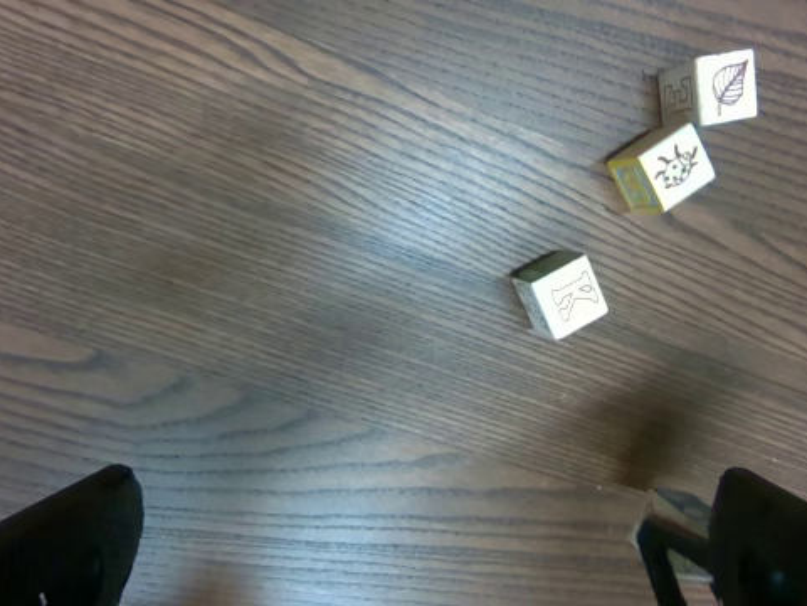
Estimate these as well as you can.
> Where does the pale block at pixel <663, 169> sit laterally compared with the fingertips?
11.2 cm right
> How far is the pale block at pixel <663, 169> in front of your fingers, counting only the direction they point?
17.9 cm
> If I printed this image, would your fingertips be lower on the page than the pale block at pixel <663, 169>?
yes
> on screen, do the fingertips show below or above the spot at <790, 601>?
above
